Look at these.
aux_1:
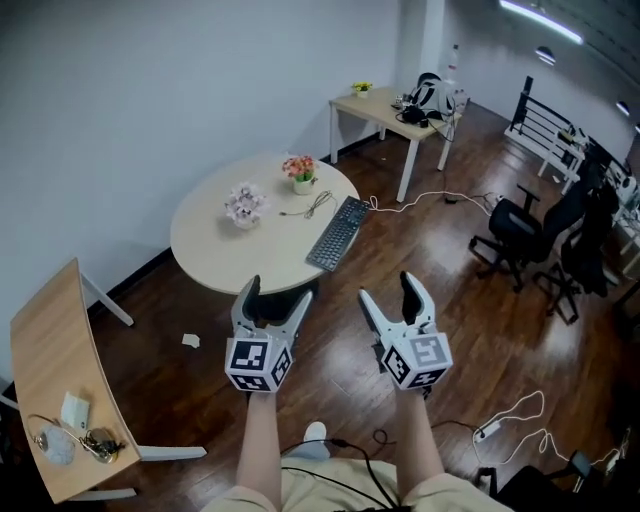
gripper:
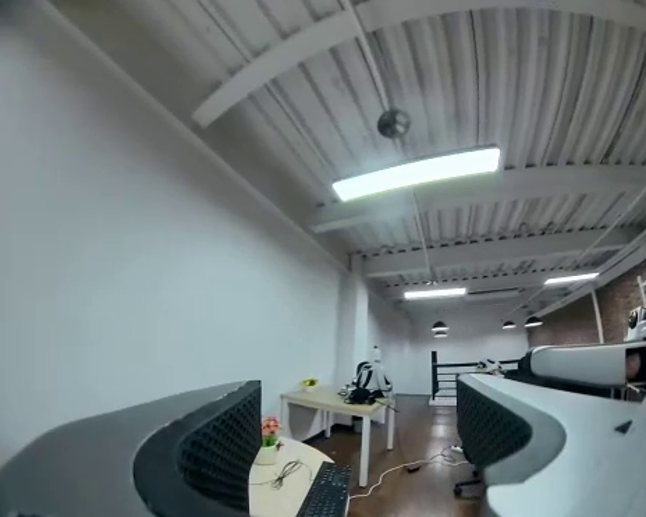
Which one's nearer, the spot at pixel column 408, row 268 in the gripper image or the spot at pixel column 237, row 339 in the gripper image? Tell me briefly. The closer one is the spot at pixel column 237, row 339 in the gripper image.
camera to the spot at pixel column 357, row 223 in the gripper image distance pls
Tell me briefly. Around 242 cm.
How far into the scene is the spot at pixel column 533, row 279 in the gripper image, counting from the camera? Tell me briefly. I'd estimate 338 cm.
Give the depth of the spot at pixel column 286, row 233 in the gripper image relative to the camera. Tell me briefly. Close to 243 cm.
